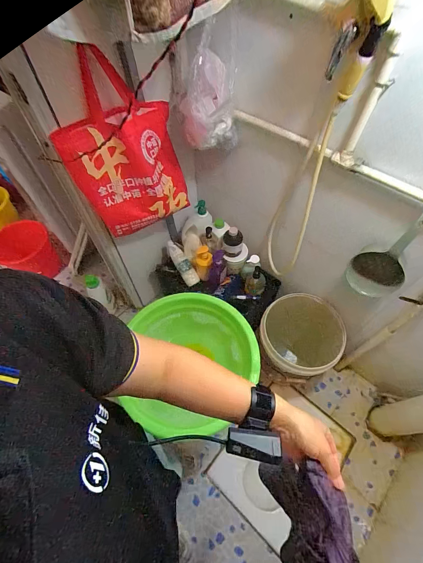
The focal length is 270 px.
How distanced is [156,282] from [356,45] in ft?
3.555

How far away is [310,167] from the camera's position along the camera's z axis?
2.583 feet

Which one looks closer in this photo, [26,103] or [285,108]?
[26,103]

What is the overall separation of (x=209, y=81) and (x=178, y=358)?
72.0 centimetres

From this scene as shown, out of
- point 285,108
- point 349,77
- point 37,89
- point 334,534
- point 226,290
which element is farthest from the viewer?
point 226,290

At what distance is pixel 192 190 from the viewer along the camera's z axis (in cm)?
117.9

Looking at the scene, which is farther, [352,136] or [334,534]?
[352,136]

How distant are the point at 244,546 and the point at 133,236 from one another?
1.299 meters

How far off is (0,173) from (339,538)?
2.311 metres

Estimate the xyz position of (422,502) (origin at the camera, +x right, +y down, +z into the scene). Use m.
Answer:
(0.700, 0.737, 0.895)

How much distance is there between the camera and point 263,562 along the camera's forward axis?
0.958m

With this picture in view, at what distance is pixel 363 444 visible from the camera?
1.154 m

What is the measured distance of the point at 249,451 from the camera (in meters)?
0.347

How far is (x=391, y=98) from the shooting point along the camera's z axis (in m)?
0.564

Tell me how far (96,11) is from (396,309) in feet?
3.612

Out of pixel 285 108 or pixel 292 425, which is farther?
pixel 285 108

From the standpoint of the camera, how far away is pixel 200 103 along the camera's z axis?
703 millimetres

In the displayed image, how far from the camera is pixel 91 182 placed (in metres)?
0.784

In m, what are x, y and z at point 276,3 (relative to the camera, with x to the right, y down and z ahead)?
(0.128, -0.549, 0.530)

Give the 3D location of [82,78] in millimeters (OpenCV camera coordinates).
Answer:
(-324, -508, 675)

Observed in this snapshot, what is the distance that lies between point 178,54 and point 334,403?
4.647 feet

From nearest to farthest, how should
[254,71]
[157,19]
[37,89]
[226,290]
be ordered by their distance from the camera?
[157,19], [37,89], [254,71], [226,290]

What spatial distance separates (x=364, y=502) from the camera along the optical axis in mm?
1038
